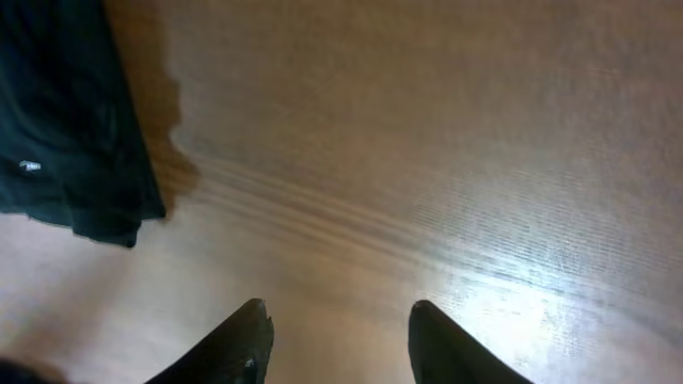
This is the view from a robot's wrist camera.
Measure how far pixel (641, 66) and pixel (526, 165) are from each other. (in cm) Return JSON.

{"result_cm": 6.7}

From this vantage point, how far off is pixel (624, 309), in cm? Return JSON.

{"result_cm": 21.5}

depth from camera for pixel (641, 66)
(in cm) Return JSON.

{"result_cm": 16.5}

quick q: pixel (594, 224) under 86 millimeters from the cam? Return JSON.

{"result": false}

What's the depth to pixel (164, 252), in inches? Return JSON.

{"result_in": 11.2}

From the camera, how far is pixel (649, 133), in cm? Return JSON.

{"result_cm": 17.5}

